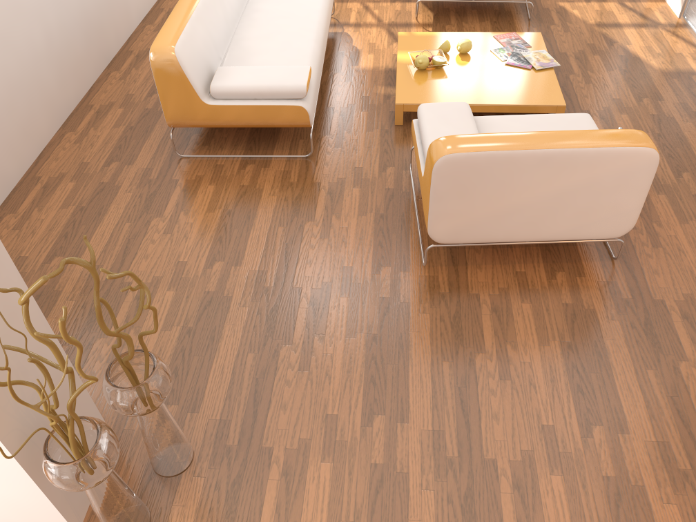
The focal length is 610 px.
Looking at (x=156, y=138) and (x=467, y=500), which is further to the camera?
(x=156, y=138)

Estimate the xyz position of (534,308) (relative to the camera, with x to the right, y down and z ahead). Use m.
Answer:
(0.81, 0.21, 2.66)

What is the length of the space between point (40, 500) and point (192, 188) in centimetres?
188

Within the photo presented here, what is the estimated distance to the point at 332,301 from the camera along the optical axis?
8.97 ft

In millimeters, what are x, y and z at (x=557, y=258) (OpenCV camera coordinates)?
(988, -11, 2882)

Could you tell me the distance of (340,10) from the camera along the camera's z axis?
505cm

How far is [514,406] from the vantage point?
7.61 ft

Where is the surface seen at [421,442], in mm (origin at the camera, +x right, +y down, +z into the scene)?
(267, 658, 2223)

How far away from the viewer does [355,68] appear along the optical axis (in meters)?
4.31

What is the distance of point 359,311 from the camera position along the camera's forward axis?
106 inches

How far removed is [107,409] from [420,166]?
1.70 metres

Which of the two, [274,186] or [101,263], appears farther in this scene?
[274,186]

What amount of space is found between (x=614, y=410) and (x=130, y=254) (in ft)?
7.42

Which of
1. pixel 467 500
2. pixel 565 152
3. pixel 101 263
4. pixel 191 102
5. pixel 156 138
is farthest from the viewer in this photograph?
pixel 156 138

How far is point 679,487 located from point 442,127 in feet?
5.86

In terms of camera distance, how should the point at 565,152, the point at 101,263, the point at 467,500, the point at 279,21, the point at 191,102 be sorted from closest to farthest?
the point at 467,500
the point at 565,152
the point at 101,263
the point at 191,102
the point at 279,21

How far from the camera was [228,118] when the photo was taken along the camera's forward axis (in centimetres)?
338

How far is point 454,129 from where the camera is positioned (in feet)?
9.60

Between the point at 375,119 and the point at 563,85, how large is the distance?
1.30 meters

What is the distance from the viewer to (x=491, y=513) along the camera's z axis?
203cm

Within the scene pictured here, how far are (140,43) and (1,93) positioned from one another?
1652 millimetres

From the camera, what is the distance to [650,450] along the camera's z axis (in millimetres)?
2171
